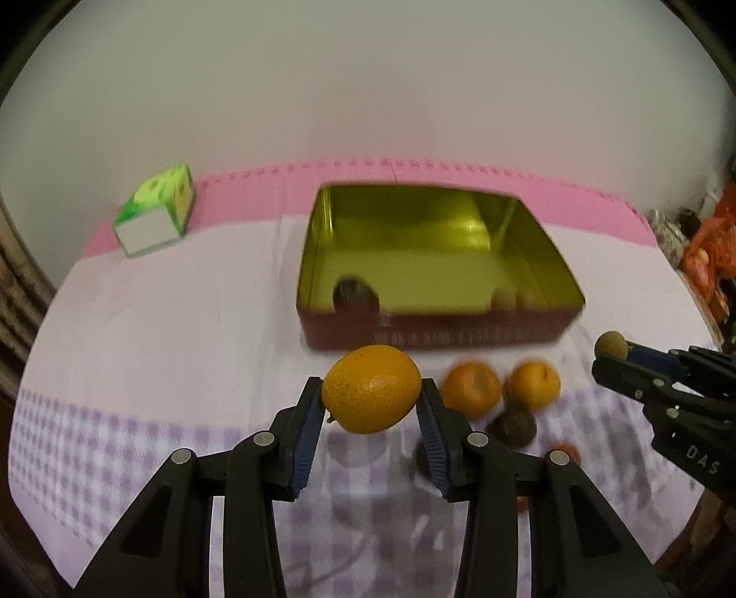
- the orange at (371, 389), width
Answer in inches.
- I'd put it at 1.5 inches.
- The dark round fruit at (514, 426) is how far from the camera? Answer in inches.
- 6.2 inches, roughly.
